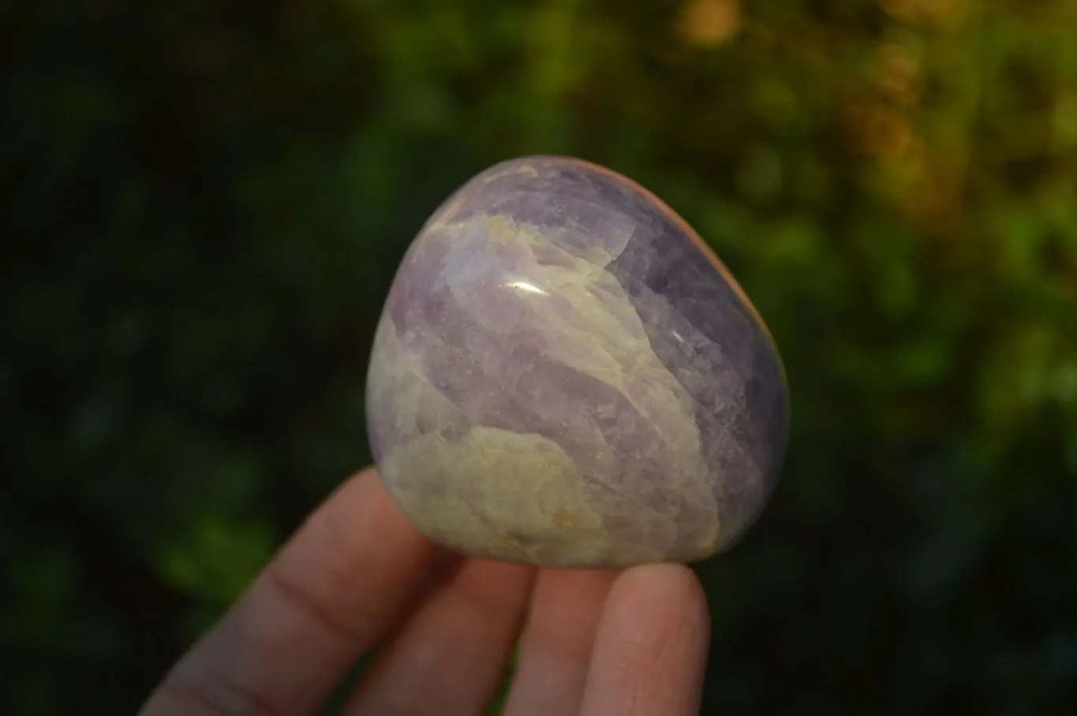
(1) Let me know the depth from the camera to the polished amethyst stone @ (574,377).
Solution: ~22.3 centimeters
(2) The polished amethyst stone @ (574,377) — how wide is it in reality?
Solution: ~6.4 centimeters
